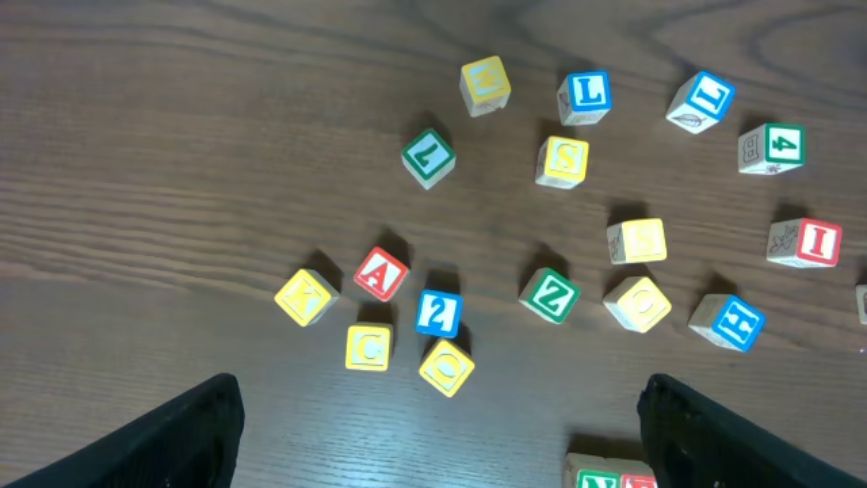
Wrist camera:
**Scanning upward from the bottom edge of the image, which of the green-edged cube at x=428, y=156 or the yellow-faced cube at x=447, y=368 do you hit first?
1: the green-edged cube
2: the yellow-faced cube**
2

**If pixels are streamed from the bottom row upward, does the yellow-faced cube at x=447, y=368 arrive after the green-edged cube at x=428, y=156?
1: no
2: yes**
1

